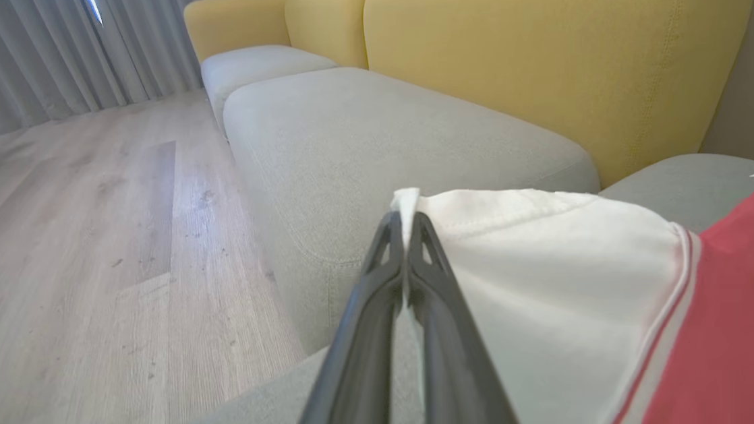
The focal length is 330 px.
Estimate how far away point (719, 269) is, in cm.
23.6
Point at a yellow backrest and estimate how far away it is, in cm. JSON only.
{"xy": [576, 32], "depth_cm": 60.0}
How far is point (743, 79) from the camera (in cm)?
63.2
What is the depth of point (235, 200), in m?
1.186
